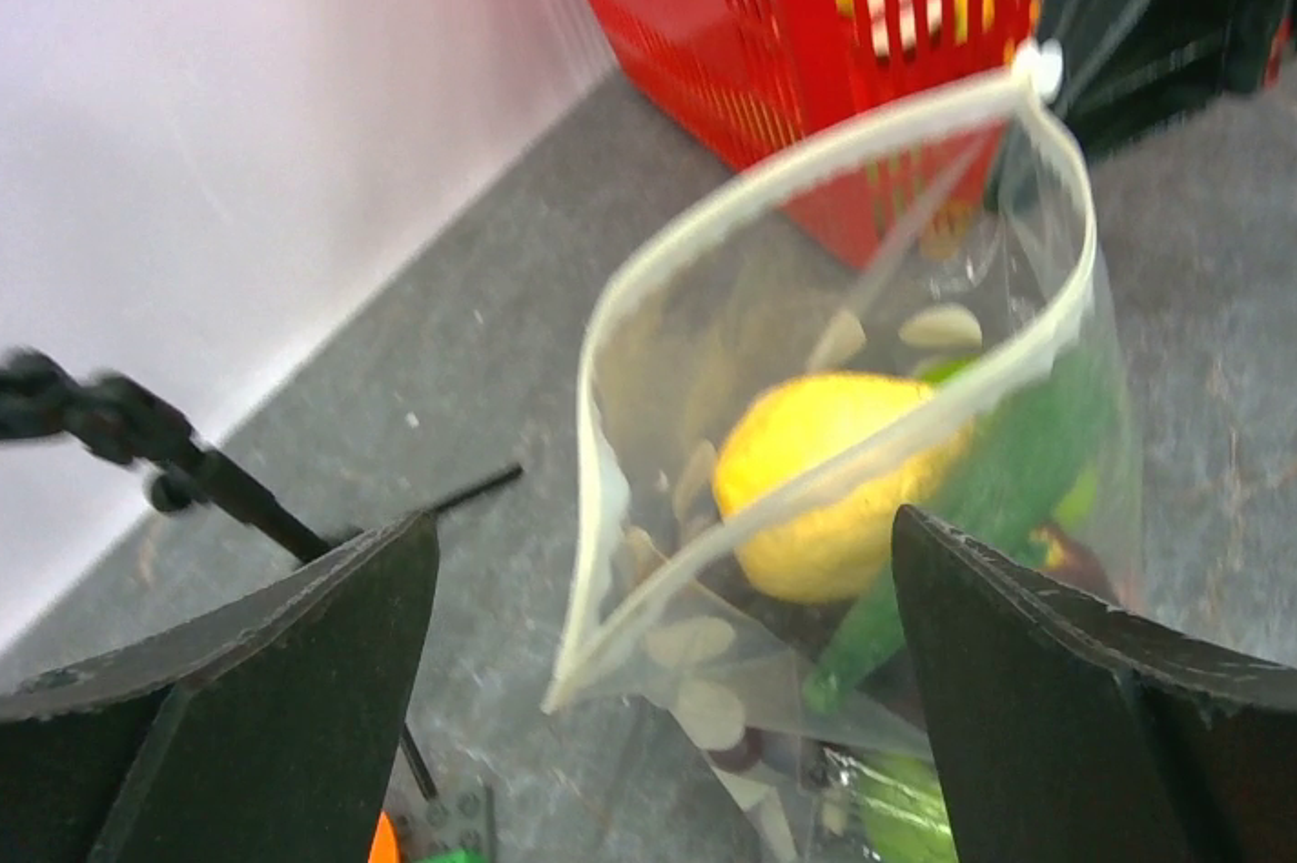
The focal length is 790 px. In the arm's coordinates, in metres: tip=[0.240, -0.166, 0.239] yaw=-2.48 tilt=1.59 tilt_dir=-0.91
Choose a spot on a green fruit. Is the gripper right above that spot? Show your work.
Green fruit: at (888, 812)
Where the gripper would land: (842, 809)
Gap right in the picture ≈ 0.017 m
Gap up in the picture ≈ -0.003 m
Picture right, in the arm's axes = (cos(yaw), sin(yaw)) = (cos(-2.48), sin(-2.48)) = (-0.789, -0.614)
Picture up, in the arm's axes = (-sin(yaw), cos(yaw)) = (0.614, -0.789)
Move = gap right · picture right + gap up · picture up = 0.017 · (-0.789, -0.614) + (-0.003) · (0.614, -0.789) = (-0.015, -0.008) m
New position = tip + move = (0.240, -0.166) + (-0.015, -0.008) = (0.225, -0.174) m
Length of the move = √((-0.015)² + (-0.008)²) = 0.017 m
Lined up (within 0.02 m)? 0.017 < 0.02, so yes
